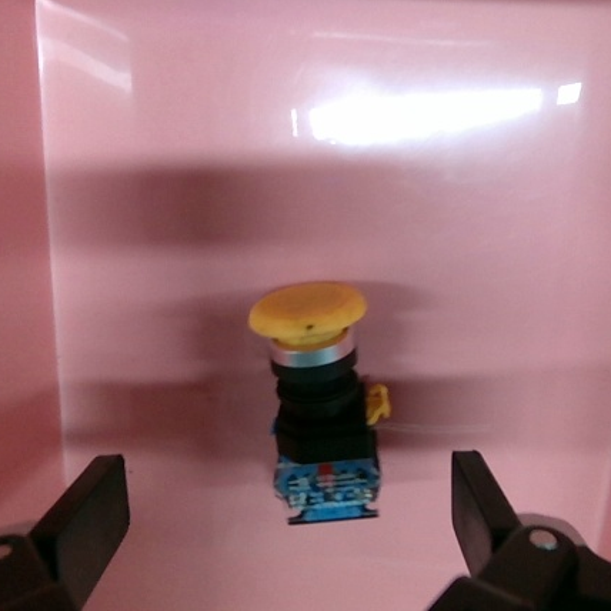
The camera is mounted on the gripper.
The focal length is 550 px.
Check whether the bin @ x=139, y=129 sits less than 10 inches away from the jaw tips. (Y/N)
=> Y
